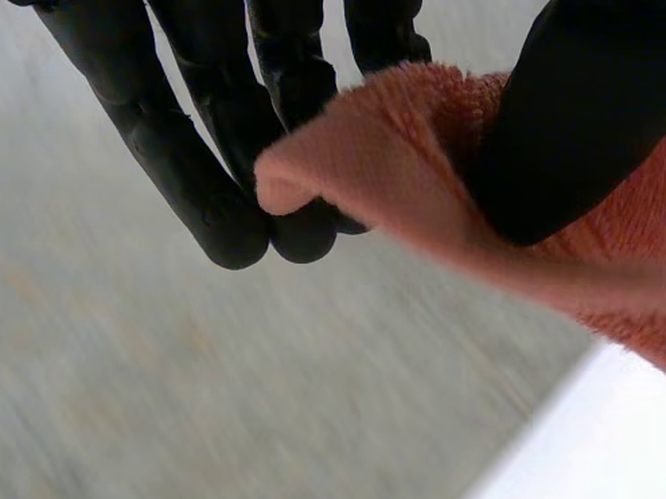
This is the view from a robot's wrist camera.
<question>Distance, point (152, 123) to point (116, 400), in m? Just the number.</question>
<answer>0.577</answer>
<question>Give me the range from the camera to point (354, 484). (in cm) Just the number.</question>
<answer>65.2</answer>
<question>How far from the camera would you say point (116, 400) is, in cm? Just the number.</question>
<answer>61.7</answer>
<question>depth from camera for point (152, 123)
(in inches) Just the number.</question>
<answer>4.7</answer>
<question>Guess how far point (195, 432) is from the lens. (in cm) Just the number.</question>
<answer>62.7</answer>
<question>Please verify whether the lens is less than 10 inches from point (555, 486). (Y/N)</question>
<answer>N</answer>
